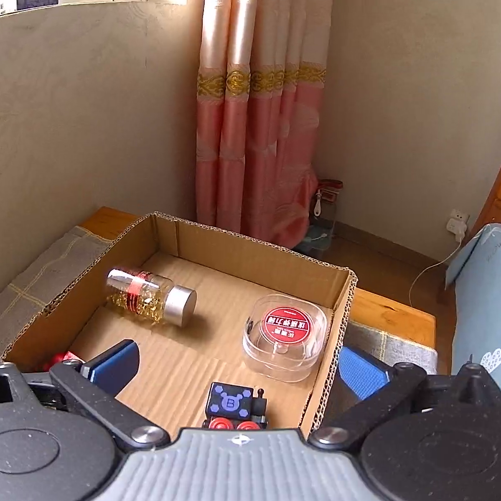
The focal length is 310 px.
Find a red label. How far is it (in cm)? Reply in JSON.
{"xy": [284, 324], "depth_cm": 28.4}
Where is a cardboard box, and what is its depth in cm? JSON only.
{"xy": [230, 269], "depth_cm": 38.0}
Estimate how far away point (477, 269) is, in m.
0.836
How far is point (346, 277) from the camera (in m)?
0.323
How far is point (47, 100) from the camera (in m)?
0.321
